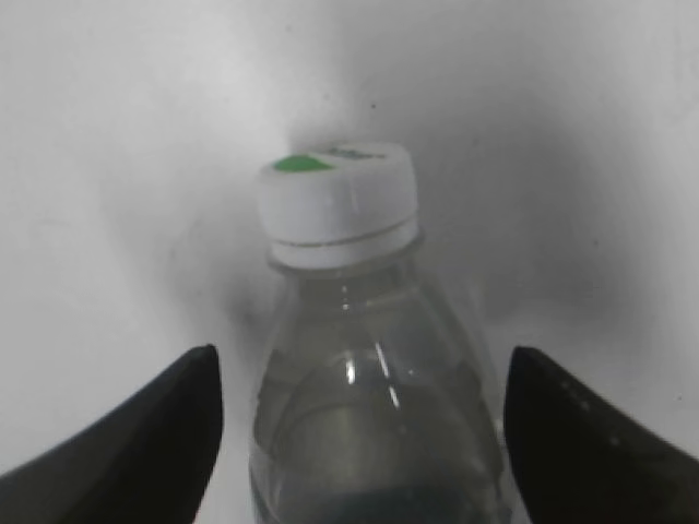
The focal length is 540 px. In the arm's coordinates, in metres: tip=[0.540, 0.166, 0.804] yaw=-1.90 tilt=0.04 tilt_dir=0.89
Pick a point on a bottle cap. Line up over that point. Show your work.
Bottle cap: pixel (339, 206)
Where the gripper would land: (359, 384)
Gap right in the image ≈ -0.006 m
Gap up in the image ≈ 0.038 m
Image right, in the arm's axes = (cos(yaw), sin(yaw)) = (cos(-1.90), sin(-1.90)) = (-0.323, -0.946)
Image up, in the arm's axes = (-sin(yaw), cos(yaw)) = (0.946, -0.323)
Move = gap right · image right + gap up · image up = -0.006 · (-0.323, -0.946) + 0.038 · (0.946, -0.323) = (0.038, -0.007) m
Target = tip + move = (0.540, 0.166) + (0.038, -0.007) = (0.578, 0.159) m
Distance to move = √(0.038² + (-0.007)²) = 0.039 m
Lined up before the move (within 0.02 m)? 0.039 ≥ 0.02, so no
